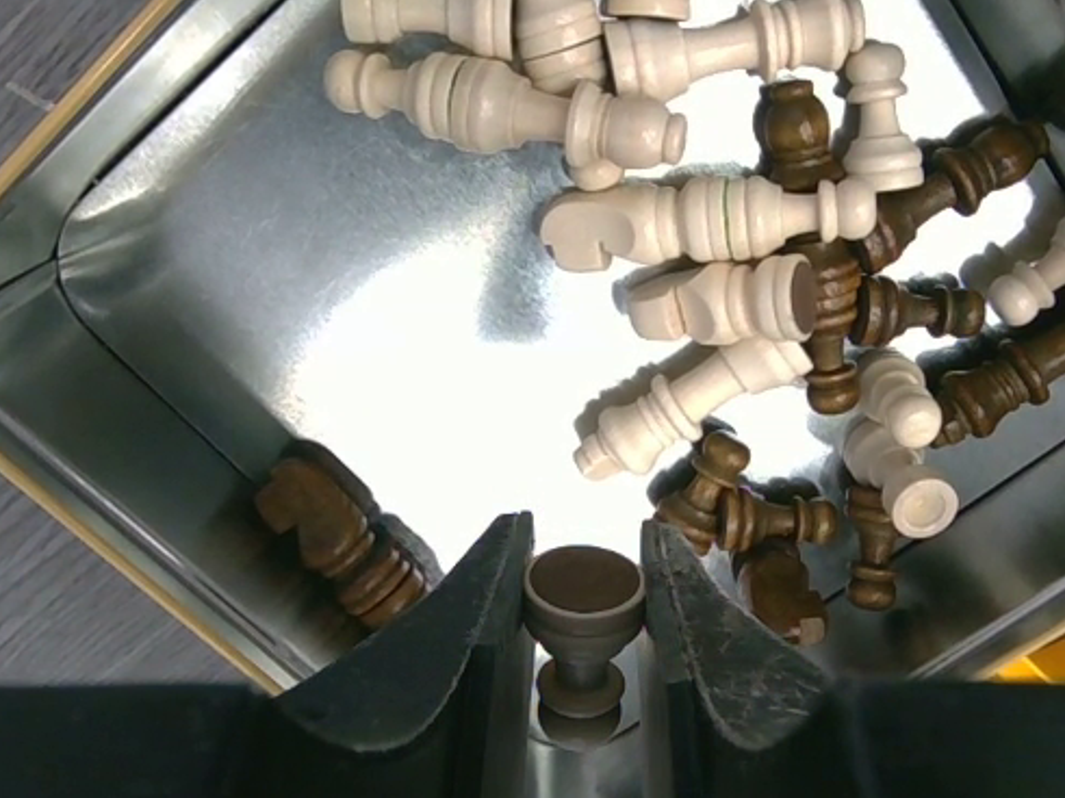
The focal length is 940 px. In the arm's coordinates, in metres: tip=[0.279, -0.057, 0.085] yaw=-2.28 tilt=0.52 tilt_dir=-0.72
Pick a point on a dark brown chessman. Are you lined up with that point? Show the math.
Dark brown chessman: pixel (582, 608)
Where the gripper would land: (575, 533)
Error right in the image ≈ 0.002 m
Error up in the image ≈ 0.007 m (measured in the arm's xy plane; from this camera angle, the point appears below the landing spot)
Image right, in the arm's axes = (cos(yaw), sin(yaw)) = (cos(-2.28), sin(-2.28)) = (-0.651, -0.759)
Image up, in the arm's axes = (-sin(yaw), cos(yaw)) = (0.759, -0.651)
Move = error right × image right + error up × image up = 0.002 × (-0.651, -0.759) + 0.007 × (0.759, -0.651) = (0.004, -0.006) m
Target = tip + move = (0.279, -0.057) + (0.004, -0.006) = (0.283, -0.063) m
Distance to move = √(0.004² + (-0.006)²) = 0.007 m
Lined up (within 0.02 m)? 0.007 < 0.02, so yes
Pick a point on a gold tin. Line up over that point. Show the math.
Gold tin: pixel (48, 406)
Where the gripper would land: (575, 533)
Error right in the image ≈ -0.100 m
Error up in the image ≈ 0.009 m
Image right, in the arm's axes = (cos(yaw), sin(yaw)) = (cos(-2.28), sin(-2.28)) = (-0.651, -0.759)
Image up, in the arm's axes = (-sin(yaw), cos(yaw)) = (0.759, -0.651)
Move = error right × image right + error up × image up = -0.100 × (-0.651, -0.759) + 0.009 × (0.759, -0.651) = (0.072, 0.070) m
Target = tip + move = (0.279, -0.057) + (0.072, 0.070) = (0.351, 0.013) m
Distance to move = √(0.072² + 0.070²) = 0.100 m
Lined up before the move (within 0.02 m)? 0.100 ≥ 0.02, so no
